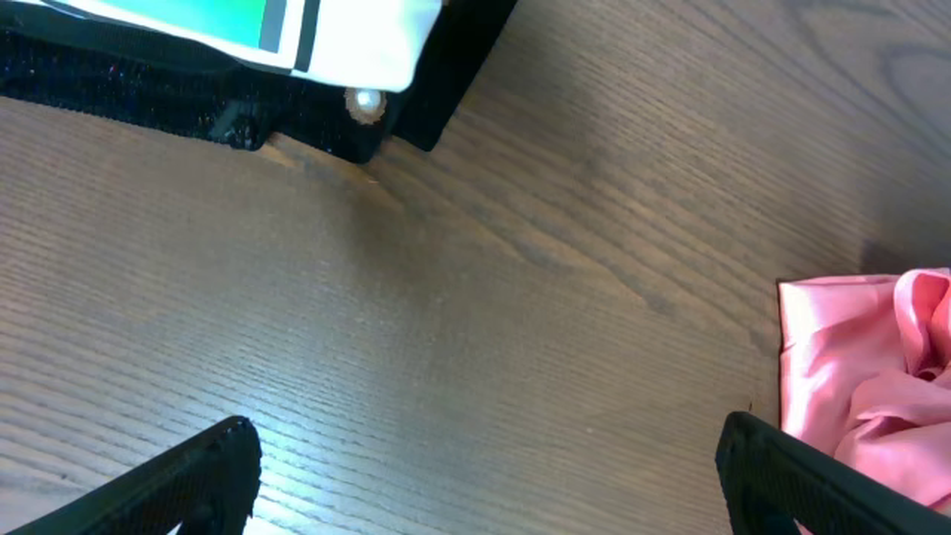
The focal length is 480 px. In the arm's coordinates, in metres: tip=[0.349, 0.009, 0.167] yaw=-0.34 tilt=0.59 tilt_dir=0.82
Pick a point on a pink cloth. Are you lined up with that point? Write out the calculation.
Pink cloth: pixel (867, 327)
Spot straight below the gripper: (393, 354)
Gap right in the image ≈ 0.322 m
Gap up in the image ≈ 0.014 m
Image right, in the arm's axes = (cos(yaw), sin(yaw)) = (cos(-0.34), sin(-0.34)) = (0.943, -0.333)
Image up, in the arm's axes = (-sin(yaw), cos(yaw)) = (0.333, 0.943)
Move = gap right · image right + gap up · image up = 0.322 · (0.943, -0.333) + 0.014 · (0.333, 0.943) = (0.308, -0.094) m
Target = tip + move = (0.349, 0.009) + (0.308, -0.094) = (0.657, -0.085) m
Distance to move = √(0.308² + (-0.094)²) = 0.322 m
Lined up (within 0.02 m)? 0.322 ≥ 0.02, so no
